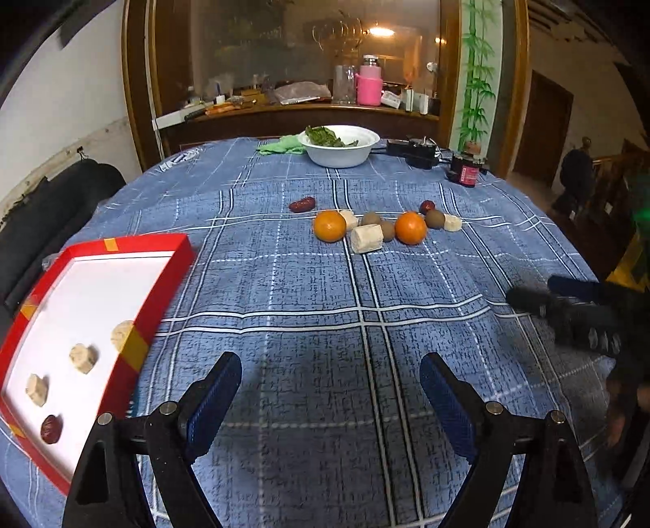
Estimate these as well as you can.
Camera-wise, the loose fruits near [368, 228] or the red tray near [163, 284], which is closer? That would be the red tray.
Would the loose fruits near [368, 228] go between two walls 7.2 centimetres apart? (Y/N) Y
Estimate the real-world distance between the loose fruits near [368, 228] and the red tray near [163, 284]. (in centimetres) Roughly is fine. They're about 19 centimetres apart.
